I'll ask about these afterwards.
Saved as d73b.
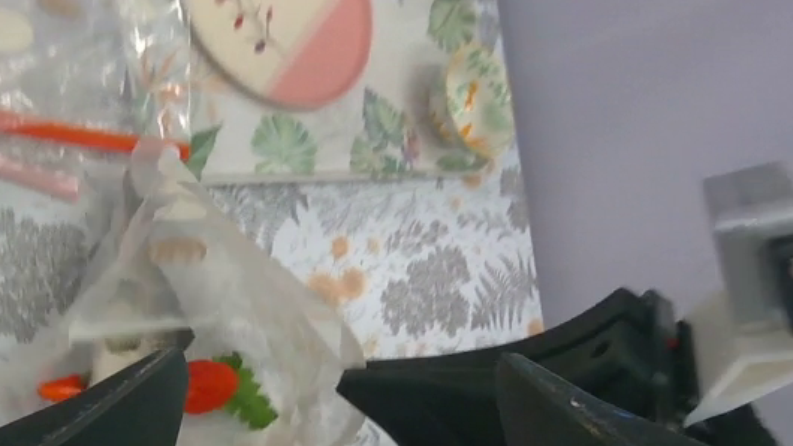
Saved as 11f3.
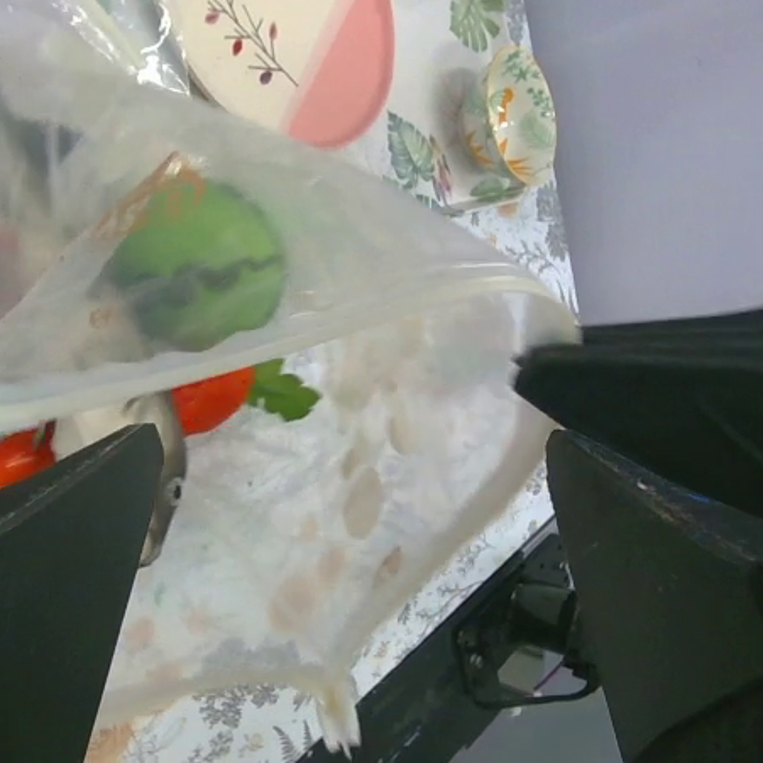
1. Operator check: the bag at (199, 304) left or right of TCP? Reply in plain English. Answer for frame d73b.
Easy: left.
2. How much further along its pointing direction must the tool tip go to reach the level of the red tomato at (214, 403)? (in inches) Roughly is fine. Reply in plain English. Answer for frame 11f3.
About 3 inches.
